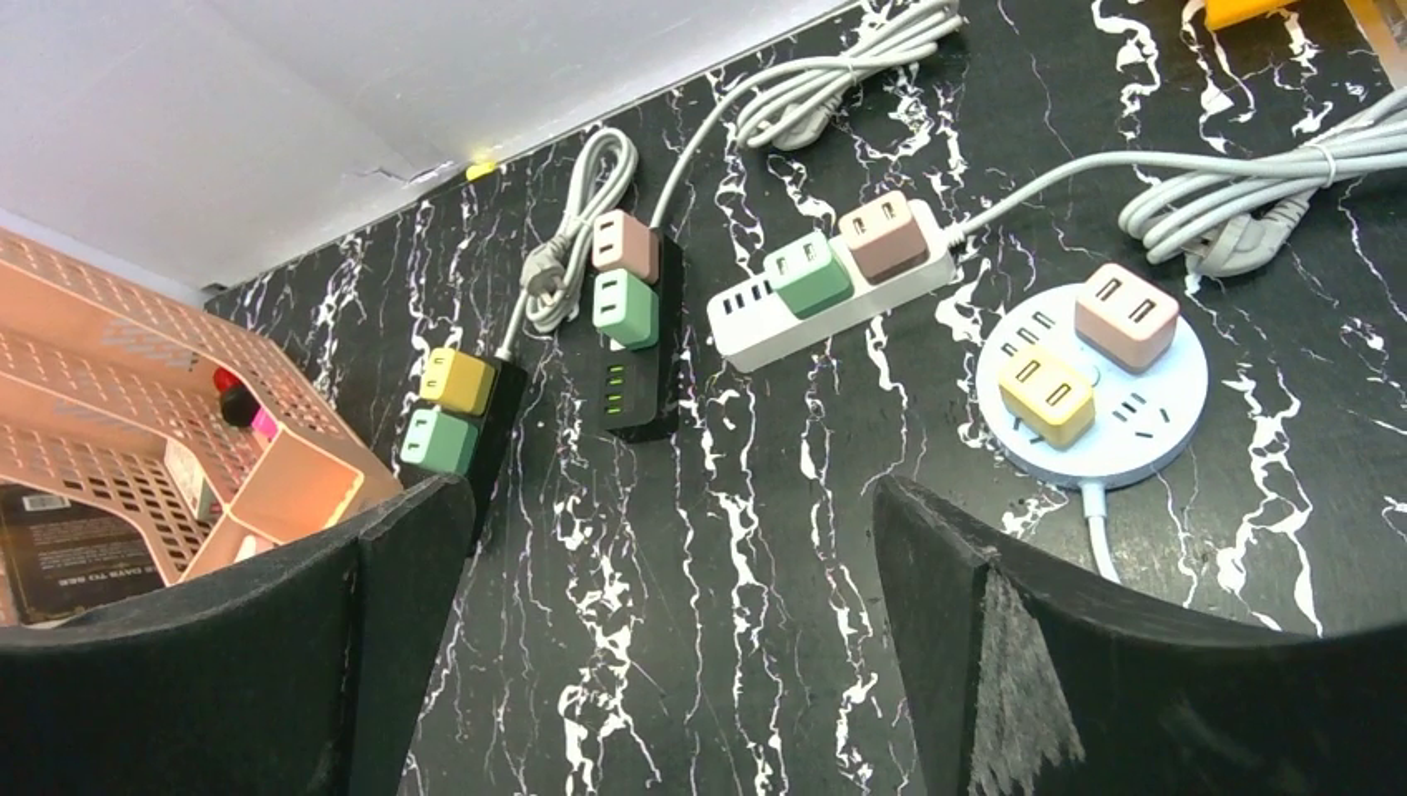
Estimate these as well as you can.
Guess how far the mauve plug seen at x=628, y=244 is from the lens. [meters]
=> About 0.494 meters
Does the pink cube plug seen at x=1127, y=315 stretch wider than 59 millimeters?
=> Nope
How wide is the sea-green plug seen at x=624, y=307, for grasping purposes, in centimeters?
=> About 4.5 centimeters
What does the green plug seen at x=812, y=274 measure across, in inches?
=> About 1.6 inches
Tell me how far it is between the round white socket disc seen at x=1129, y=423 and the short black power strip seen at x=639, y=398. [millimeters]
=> About 295 millimeters
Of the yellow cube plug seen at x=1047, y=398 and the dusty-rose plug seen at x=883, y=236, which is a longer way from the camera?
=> The dusty-rose plug
